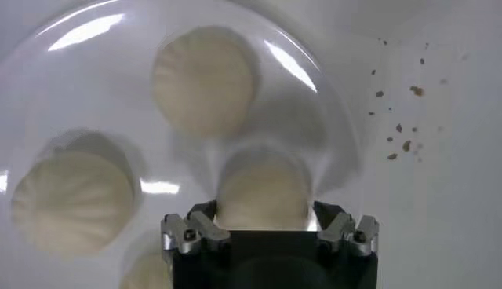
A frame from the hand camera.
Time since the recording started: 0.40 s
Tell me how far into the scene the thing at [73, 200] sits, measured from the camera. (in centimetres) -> 21.3 cm.
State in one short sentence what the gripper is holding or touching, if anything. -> The gripper's fingers are around a round, pale bun or dumpling, seemingly gripping it.
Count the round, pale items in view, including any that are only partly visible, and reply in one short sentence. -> There are four round, pale items in view.
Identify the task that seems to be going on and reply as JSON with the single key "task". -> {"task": "picking up a pale bun or dumpling from a plate"}
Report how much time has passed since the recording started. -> 0.40 s
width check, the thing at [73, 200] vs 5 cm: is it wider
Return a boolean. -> True
